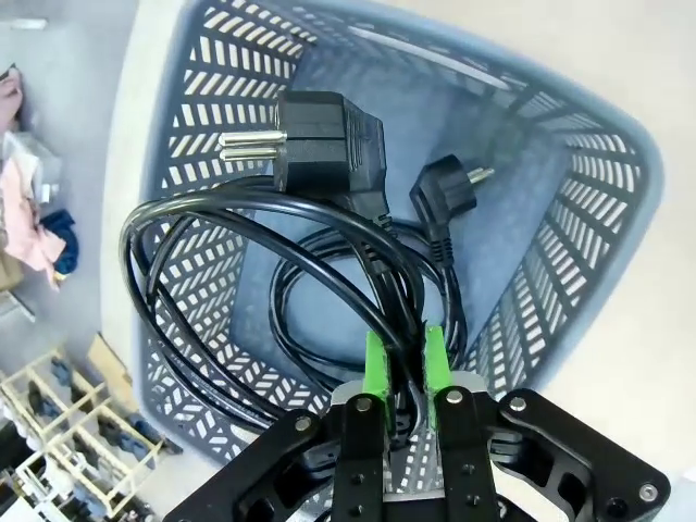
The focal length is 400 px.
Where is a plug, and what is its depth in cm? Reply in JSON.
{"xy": [443, 195], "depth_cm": 22.8}
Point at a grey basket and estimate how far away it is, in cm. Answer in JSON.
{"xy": [547, 244], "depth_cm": 21.8}
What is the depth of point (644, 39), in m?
0.18
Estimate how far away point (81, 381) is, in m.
2.30
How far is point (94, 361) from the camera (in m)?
2.34
